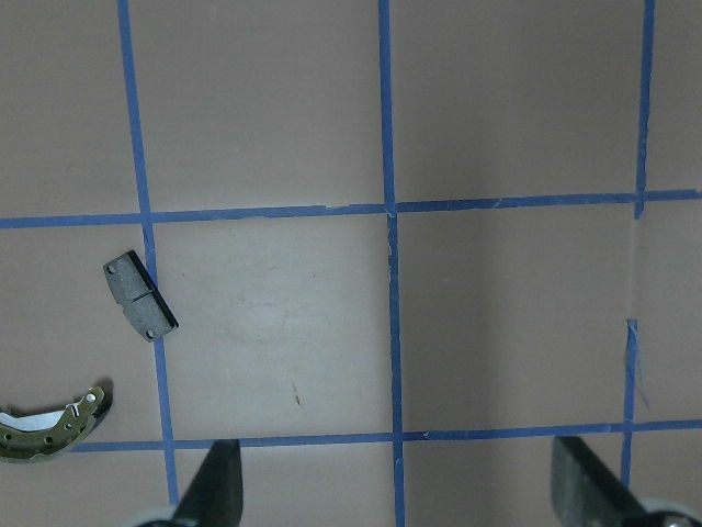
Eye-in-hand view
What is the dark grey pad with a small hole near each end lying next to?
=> A strip of blue tape
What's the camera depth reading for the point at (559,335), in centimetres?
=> 51.6 centimetres.
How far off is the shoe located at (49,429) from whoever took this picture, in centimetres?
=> 51.3 centimetres.
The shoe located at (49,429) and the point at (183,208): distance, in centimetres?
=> 26.4 centimetres.
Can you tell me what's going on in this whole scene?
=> A gripper is looking down at a plain greyish-brown surface marked into a grid with blue tape. Two parts that look like vehicle brake pieces lie on the left side, while the rest of the grid is mostly empty. Some of the tape on the right is missing or peeling.
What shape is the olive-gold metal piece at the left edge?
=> A curved arc, like a crescent
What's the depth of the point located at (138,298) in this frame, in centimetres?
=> 50.2 centimetres.
